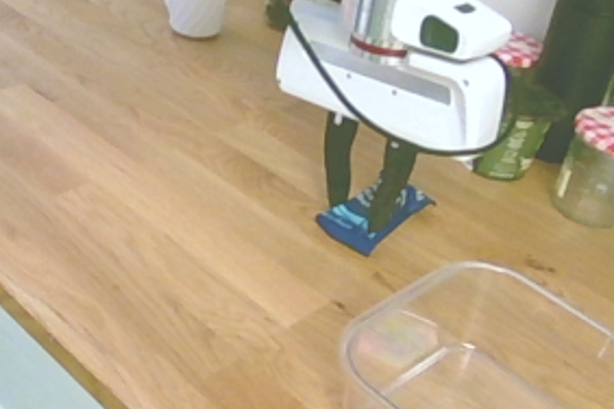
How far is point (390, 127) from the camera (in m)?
0.682
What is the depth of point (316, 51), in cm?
71.6
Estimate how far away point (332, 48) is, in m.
0.704
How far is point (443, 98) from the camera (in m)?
0.643
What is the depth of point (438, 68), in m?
0.625
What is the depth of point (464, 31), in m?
0.604
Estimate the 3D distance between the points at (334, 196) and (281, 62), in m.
0.127
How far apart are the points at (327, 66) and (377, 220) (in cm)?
13.8
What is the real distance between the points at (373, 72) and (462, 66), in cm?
8.5
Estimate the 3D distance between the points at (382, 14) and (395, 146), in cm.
11.4
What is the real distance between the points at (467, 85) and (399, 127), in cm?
7.3
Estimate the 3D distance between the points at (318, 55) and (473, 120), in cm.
15.2
